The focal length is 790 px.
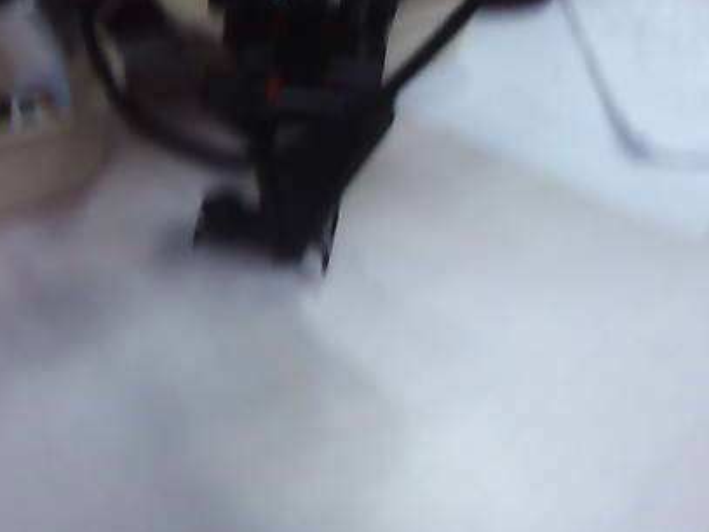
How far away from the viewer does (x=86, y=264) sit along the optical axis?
30.3 centimetres

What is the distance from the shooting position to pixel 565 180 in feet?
1.209

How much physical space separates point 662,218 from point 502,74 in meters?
0.142

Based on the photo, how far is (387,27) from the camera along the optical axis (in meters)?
0.266

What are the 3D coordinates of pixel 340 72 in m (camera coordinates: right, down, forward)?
(-0.004, -0.057, 0.232)

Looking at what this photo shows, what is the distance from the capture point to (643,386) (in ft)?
0.898

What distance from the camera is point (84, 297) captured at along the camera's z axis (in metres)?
0.289

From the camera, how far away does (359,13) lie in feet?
0.804

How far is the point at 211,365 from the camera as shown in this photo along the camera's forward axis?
26.8 centimetres

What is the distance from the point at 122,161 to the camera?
0.358 m

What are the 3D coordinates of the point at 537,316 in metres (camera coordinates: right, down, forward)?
(0.068, 0.019, 0.298)

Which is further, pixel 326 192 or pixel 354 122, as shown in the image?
pixel 326 192

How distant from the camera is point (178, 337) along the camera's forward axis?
0.277 metres

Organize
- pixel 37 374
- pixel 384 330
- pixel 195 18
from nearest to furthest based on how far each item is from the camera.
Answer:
pixel 37 374, pixel 384 330, pixel 195 18

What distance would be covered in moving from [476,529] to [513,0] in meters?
0.382

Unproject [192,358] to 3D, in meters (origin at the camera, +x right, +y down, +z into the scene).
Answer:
(-0.056, 0.032, 0.270)

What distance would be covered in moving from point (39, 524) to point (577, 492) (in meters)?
0.156

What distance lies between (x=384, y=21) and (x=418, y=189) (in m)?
0.108

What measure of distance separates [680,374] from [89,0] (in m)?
0.239

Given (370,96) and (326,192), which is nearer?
(370,96)

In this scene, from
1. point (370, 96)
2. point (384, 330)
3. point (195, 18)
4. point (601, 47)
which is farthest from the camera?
point (601, 47)

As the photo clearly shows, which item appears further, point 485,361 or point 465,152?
point 465,152

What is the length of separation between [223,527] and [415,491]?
5.7 centimetres
